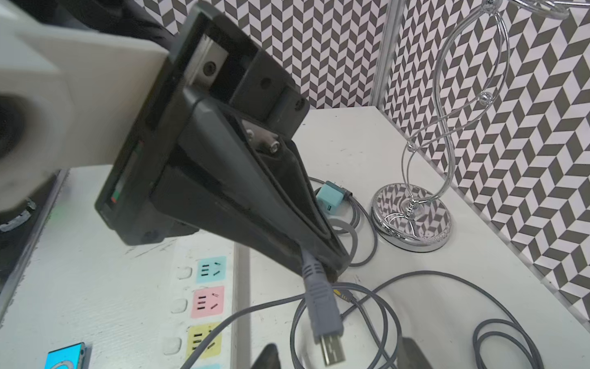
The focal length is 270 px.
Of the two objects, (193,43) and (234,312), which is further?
(234,312)

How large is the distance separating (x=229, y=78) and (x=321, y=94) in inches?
28.11

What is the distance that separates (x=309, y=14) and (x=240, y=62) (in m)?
0.645

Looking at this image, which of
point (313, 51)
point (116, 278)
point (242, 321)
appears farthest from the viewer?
point (313, 51)

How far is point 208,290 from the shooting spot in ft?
1.173

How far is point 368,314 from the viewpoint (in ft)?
1.185

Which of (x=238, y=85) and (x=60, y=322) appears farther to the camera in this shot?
(x=60, y=322)

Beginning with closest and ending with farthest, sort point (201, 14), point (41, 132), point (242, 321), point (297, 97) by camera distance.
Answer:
point (41, 132) < point (201, 14) < point (297, 97) < point (242, 321)

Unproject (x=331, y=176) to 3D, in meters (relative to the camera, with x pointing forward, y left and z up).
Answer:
(0.582, -0.082, 0.014)

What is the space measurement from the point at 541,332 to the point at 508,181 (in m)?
0.215

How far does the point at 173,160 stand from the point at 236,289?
0.966ft

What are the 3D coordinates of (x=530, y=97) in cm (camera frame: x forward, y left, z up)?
(38.7, -35.1, 12.1)

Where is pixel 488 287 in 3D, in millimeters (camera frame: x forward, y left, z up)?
(410, -309, -153)

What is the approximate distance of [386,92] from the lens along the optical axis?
2.391 feet

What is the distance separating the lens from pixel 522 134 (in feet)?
1.317

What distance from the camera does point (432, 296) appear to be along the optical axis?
15.29 inches

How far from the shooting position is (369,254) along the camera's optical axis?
17.18 inches

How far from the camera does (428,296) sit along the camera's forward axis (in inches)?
15.27

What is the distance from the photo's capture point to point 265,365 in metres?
0.077

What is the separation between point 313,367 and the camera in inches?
12.18

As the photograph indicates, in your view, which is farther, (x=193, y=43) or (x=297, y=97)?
(x=297, y=97)

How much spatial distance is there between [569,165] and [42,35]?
514mm
